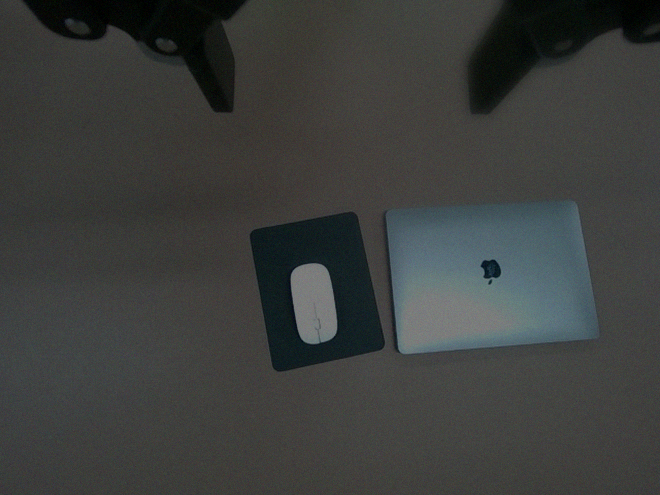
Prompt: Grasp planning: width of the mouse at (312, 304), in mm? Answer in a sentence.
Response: From the image, the width of the mouse at (312, 304) is estimated at 59 millimeters.

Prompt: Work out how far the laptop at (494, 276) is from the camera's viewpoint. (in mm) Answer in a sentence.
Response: The laptop at (494, 276) sits 592 millimeters from the camera.

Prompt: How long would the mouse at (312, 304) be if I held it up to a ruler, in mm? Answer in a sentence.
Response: The real-world length of the mouse at (312, 304) comes to approximately 112 millimeters.

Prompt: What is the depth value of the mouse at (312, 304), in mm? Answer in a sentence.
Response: Looking through the camera, the mouse at (312, 304) is about 560 millimeters away.

